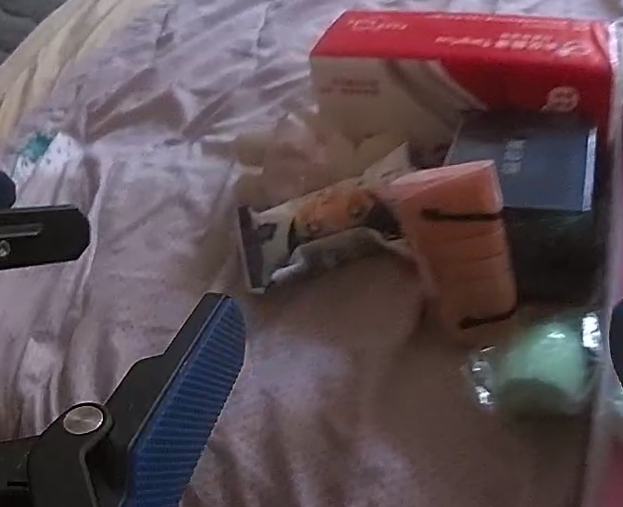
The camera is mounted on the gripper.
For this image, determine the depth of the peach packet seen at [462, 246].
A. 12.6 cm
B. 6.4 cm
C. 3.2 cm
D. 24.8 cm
D
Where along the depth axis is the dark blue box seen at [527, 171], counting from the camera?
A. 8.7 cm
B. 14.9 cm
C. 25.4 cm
C
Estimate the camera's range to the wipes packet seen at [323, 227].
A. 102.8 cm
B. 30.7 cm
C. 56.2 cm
B
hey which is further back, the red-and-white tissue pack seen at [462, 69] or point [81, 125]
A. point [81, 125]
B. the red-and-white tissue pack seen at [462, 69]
A
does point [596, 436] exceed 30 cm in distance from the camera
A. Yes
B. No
B
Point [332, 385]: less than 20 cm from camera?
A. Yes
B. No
B
